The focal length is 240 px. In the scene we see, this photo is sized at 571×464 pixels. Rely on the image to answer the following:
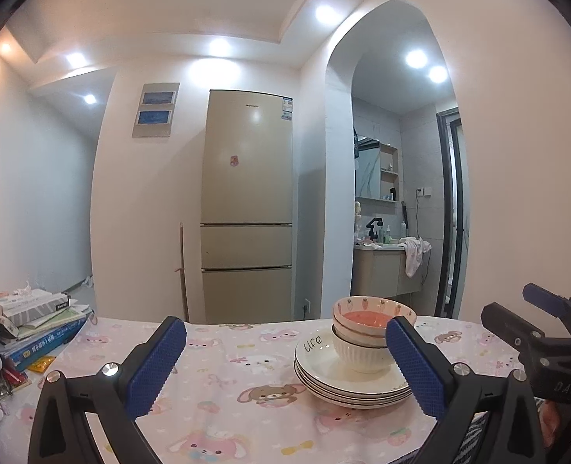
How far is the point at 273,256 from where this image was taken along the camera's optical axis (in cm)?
136.4

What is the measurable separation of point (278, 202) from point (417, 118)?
1.94m

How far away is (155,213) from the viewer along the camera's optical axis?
5.095ft

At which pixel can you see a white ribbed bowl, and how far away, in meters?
[359, 354], 0.261 meters

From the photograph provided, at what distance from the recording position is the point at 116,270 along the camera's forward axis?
145.0 cm

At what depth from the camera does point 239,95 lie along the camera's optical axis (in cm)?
125.4

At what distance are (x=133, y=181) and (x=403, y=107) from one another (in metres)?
2.68

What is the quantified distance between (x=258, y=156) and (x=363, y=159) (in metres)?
1.30

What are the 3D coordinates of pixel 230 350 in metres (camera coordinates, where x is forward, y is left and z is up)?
(0.397, 0.102, -0.218)

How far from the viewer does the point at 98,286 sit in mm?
1400

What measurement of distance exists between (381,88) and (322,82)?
80.7 centimetres

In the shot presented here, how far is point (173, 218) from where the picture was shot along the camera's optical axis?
159.5 cm

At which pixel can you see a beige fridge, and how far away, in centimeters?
(248, 219), 130.8 centimeters

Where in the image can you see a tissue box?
(36,313)

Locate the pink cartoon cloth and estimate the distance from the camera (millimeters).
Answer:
(224, 410), 232 millimeters

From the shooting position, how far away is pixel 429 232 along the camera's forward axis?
2020 mm

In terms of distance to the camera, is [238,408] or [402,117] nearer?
[238,408]

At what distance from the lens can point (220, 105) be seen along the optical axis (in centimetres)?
122.1

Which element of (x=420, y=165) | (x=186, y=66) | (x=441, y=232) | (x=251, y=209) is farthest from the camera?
(x=420, y=165)

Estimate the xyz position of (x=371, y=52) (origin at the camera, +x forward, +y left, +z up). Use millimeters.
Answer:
(1422, -670, 1441)

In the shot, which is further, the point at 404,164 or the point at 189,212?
the point at 404,164
